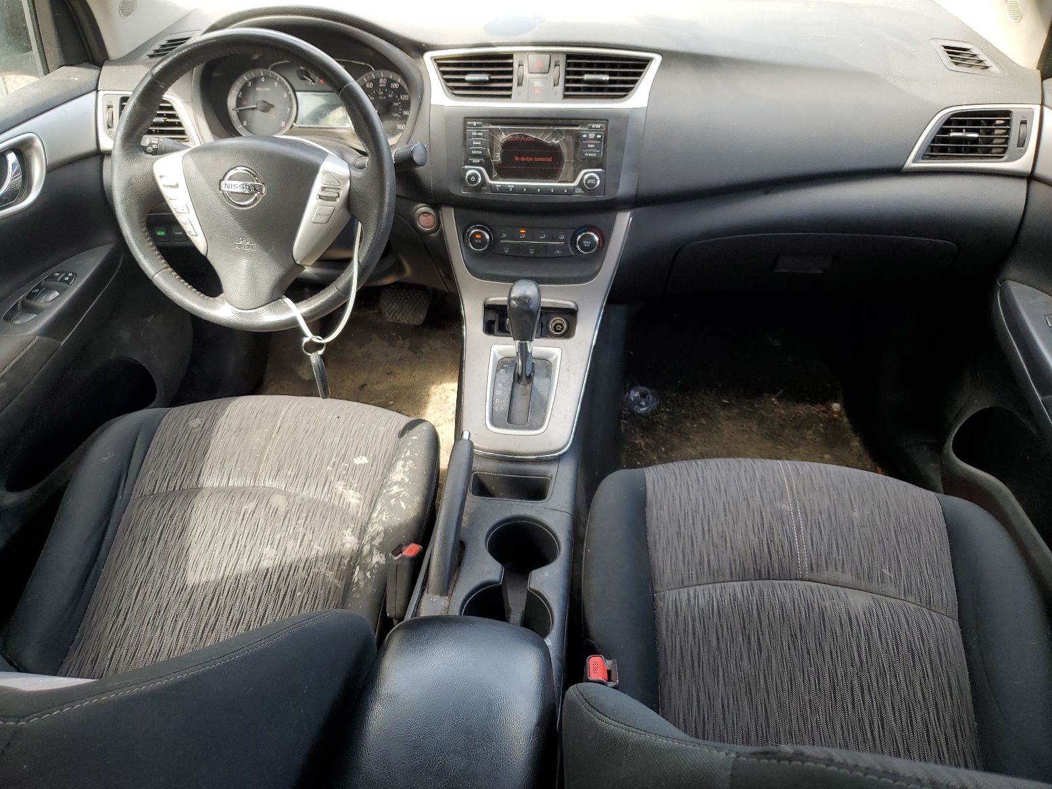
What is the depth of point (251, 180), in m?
0.982
